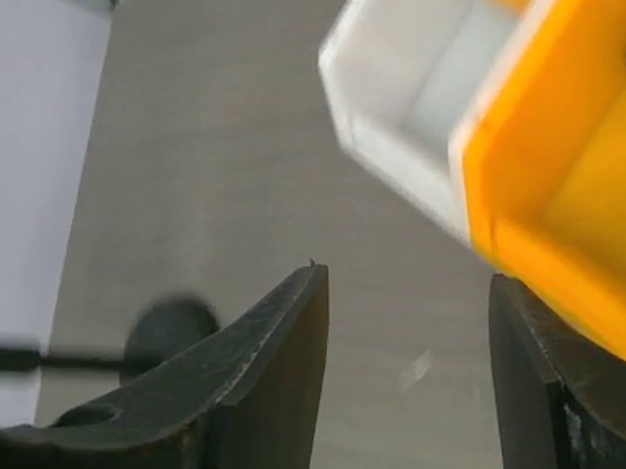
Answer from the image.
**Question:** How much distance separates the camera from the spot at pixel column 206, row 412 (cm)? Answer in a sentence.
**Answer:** That's 7.8 centimeters.

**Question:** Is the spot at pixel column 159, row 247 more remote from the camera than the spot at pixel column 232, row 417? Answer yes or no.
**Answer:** Yes.

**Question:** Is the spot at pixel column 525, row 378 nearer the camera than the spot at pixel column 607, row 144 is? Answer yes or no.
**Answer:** Yes.

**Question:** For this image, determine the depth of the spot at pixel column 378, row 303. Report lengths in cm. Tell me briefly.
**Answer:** Roughly 43.0 centimeters.

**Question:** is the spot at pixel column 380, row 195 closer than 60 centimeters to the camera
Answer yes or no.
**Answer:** Yes.

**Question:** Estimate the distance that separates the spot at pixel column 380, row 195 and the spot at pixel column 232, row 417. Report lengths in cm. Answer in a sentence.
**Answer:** I'd say 37.3 centimeters.

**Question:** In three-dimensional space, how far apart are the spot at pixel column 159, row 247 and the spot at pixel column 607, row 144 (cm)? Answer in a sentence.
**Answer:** That's roughly 38.4 centimeters.

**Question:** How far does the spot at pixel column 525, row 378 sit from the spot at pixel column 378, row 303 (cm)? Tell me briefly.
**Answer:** Close to 33.5 centimeters.

